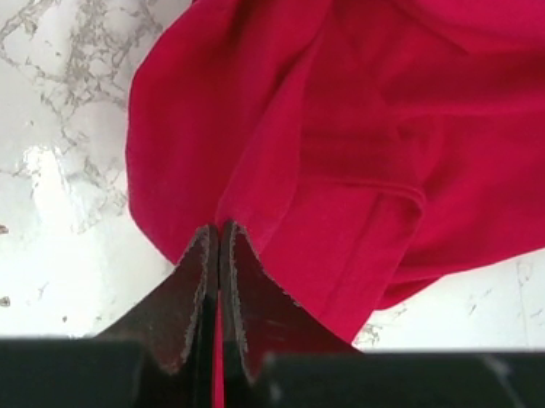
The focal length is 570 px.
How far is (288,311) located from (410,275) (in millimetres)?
191

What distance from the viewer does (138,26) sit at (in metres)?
0.24

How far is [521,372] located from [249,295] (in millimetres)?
67

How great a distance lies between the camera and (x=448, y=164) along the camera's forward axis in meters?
0.27

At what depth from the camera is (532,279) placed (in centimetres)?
29.8

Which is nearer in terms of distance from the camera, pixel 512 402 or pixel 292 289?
pixel 512 402

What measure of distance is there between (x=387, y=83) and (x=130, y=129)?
0.11m

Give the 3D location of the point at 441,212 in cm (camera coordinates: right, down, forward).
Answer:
(7.9, 0.4, 27.4)

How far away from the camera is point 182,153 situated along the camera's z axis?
21.6cm

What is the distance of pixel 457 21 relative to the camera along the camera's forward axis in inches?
8.85

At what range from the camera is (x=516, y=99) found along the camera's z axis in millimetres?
259

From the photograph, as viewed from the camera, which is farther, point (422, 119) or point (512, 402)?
point (422, 119)

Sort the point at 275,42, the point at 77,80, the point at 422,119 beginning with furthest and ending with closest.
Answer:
the point at 422,119, the point at 77,80, the point at 275,42

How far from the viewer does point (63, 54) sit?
9.20 inches

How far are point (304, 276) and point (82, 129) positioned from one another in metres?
0.12

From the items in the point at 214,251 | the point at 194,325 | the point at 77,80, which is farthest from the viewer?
the point at 77,80

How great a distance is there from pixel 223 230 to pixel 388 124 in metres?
0.13

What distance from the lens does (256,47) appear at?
20.7 centimetres

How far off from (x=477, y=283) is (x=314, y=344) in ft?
0.77

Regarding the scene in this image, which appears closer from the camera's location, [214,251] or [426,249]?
[214,251]

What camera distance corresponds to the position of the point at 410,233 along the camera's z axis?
257 mm

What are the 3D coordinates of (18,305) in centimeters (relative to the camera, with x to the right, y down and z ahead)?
(-11.3, 4.5, 24.7)

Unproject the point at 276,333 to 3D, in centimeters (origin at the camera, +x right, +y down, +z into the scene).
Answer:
(0.1, 1.8, 8.3)
